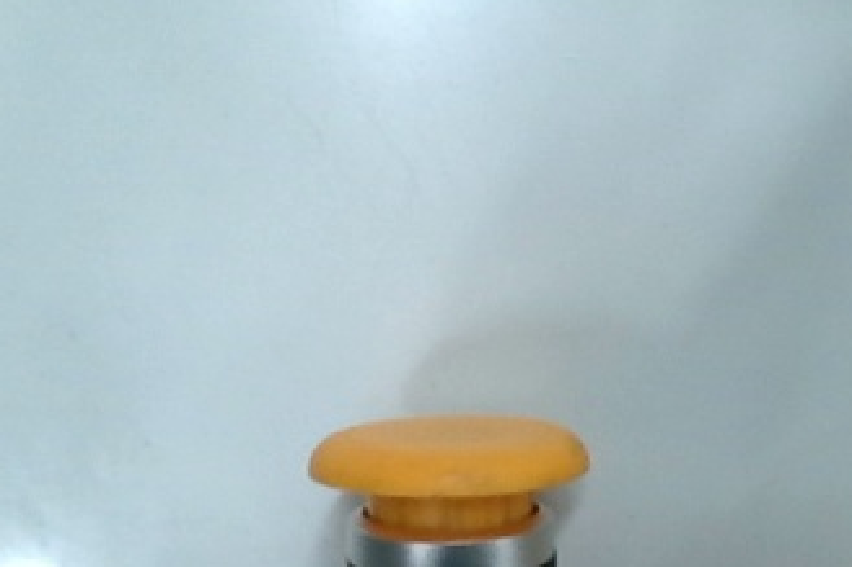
- From where this photo was taken, how far away is the orange-yellow cap at [428, 475]?
- 13.9 cm
- Can u tell how long the orange-yellow cap at [428, 475] is
- 3.9 cm
